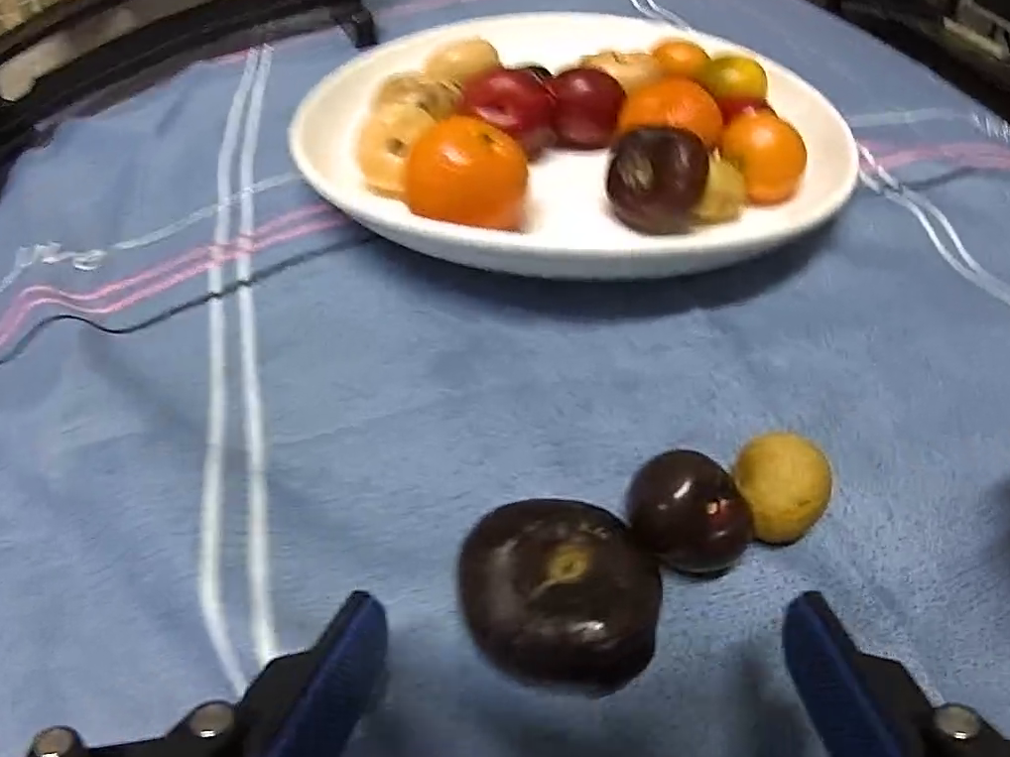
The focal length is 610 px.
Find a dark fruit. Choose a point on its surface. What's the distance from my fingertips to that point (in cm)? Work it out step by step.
Where the fingertips would meet: pixel (581, 594), depth ≈ 13.1 cm
Dark fruit: pixel (559, 593), depth ≈ 12.5 cm
Ahead = object depth − fingertip depth = 12.5 − 13.1 = -0.6 cm
Right of the fingertips ≈ -0.5 cm
Down from the fingertips ≈ -0.1 cm
Distance = √(ahead² + right² + down²) = √((-0.6)² + (-0.5)² + (-0.1)²) = 0.8 cm
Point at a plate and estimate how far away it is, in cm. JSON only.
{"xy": [821, 201], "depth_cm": 20.3}
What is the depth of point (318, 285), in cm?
20.9
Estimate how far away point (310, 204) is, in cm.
23.4
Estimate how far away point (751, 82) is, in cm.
26.1
